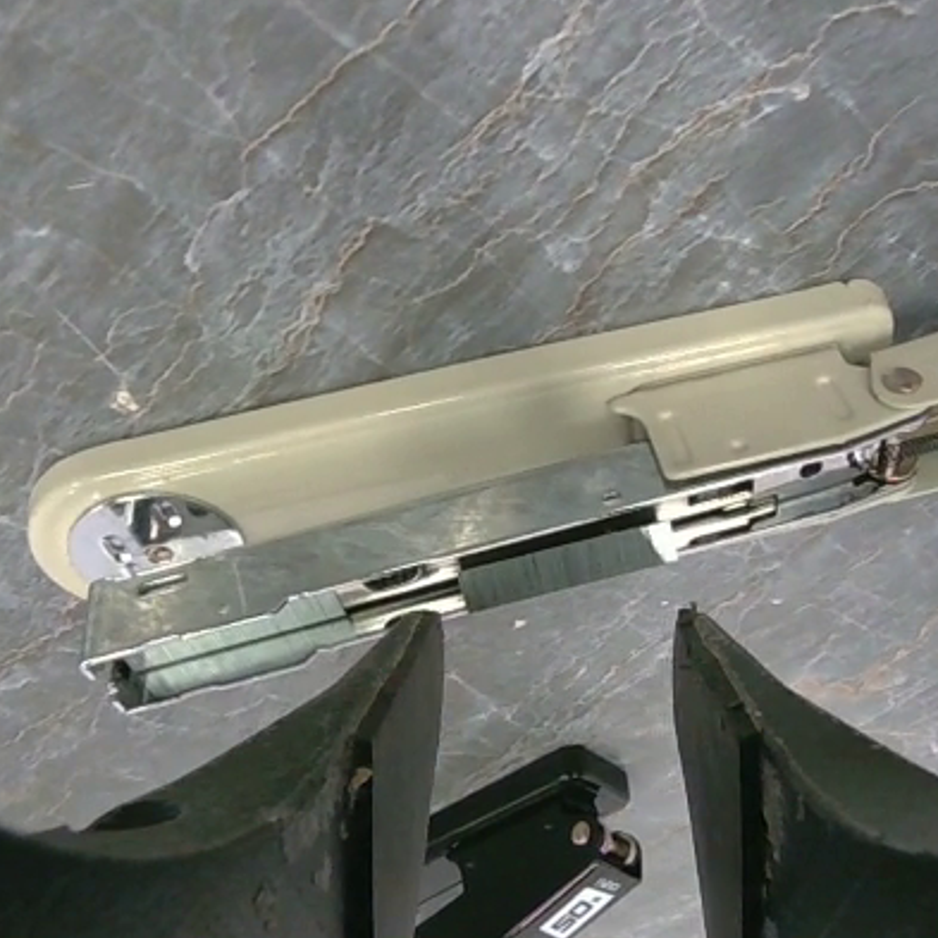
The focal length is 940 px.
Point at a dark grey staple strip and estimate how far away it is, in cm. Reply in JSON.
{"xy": [554, 569], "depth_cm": 15.0}
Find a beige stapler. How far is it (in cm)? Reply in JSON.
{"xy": [235, 545], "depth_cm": 15.6}
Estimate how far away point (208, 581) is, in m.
0.147
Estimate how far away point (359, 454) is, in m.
0.155
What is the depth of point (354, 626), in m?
0.152
